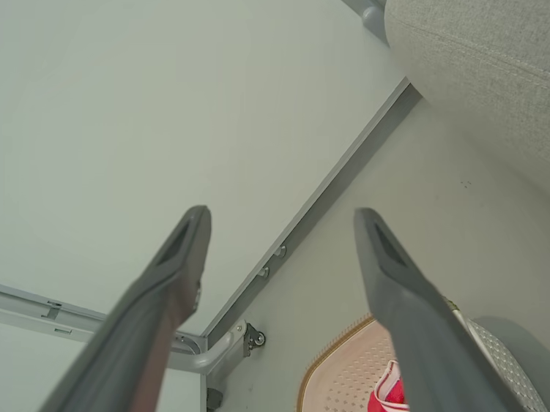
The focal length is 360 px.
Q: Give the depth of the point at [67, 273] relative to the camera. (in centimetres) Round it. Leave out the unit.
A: 88
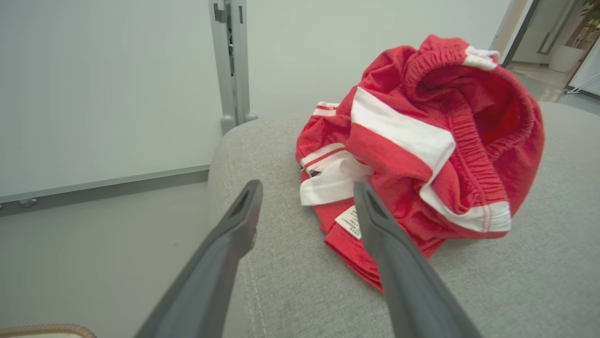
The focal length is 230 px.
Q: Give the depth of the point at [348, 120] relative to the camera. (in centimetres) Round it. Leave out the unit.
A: 21
